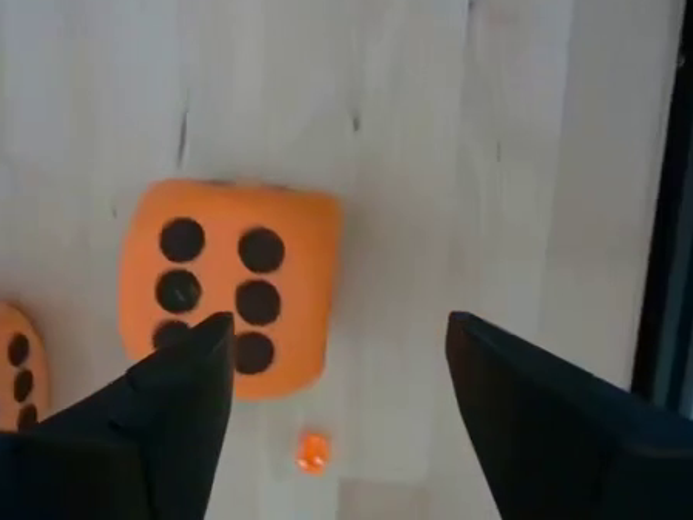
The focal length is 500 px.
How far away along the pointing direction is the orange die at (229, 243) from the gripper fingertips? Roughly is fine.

About 8 centimetres.

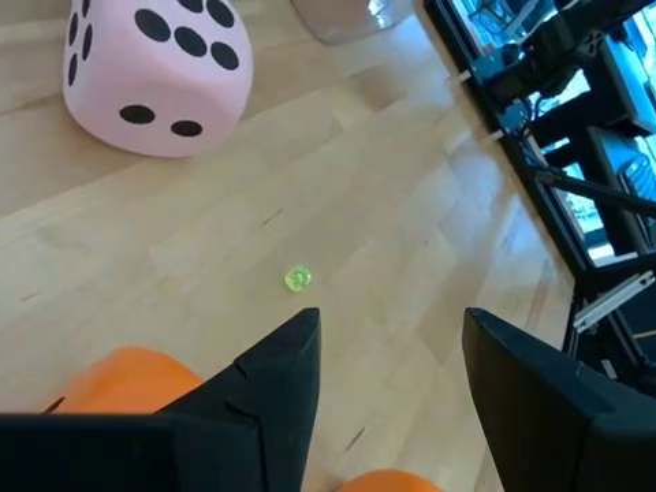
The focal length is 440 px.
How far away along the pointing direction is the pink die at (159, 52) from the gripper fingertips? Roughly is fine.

About 15 centimetres.

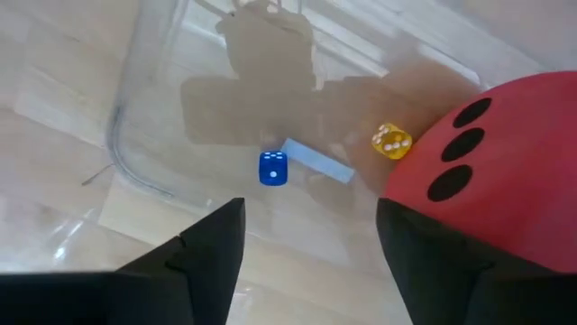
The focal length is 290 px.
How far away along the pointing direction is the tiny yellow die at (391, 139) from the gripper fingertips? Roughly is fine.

About 5 centimetres.

